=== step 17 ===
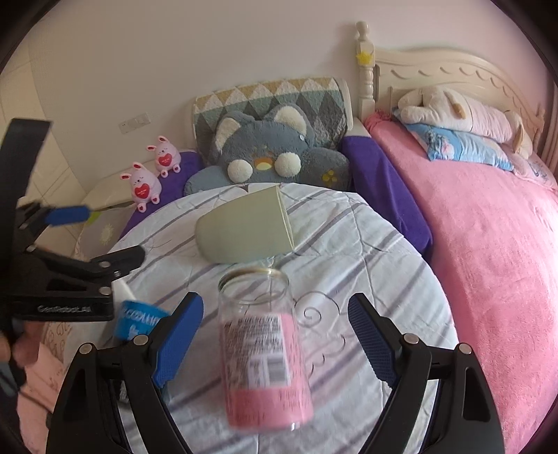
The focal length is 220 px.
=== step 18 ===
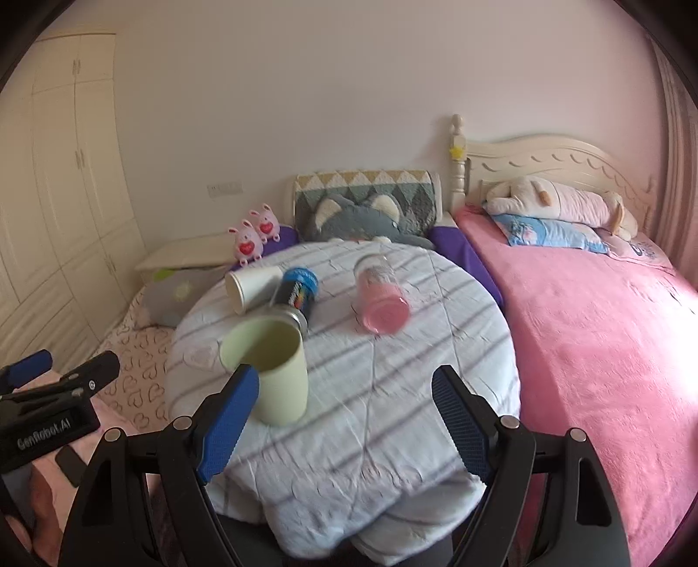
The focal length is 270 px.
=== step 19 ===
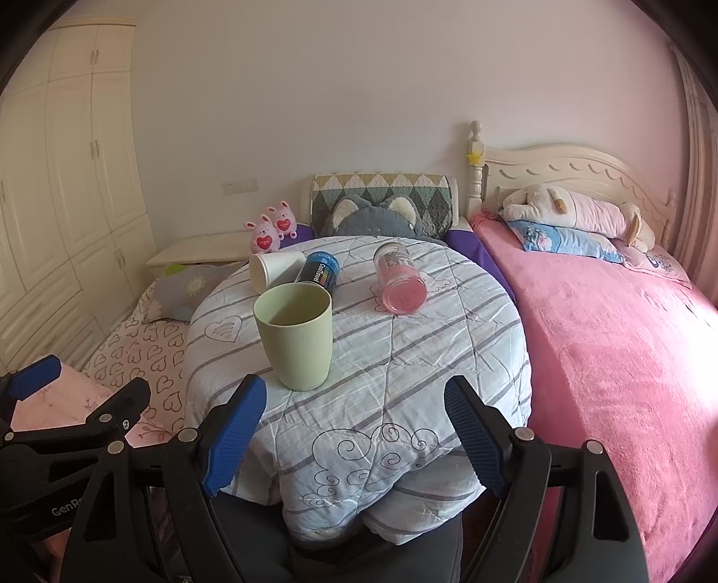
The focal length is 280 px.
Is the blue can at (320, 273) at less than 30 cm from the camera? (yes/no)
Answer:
No.
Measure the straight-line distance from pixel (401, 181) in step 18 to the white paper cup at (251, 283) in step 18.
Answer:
100.1 cm.
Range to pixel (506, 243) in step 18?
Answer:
94.7 cm.
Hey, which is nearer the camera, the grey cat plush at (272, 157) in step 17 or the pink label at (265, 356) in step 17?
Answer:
The pink label.
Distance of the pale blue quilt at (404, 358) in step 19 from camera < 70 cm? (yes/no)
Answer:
Yes.
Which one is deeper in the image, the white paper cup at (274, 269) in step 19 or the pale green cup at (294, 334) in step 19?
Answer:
The white paper cup.
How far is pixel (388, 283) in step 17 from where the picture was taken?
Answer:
21.3 cm.
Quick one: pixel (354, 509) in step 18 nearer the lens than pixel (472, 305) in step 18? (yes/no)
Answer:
Yes.
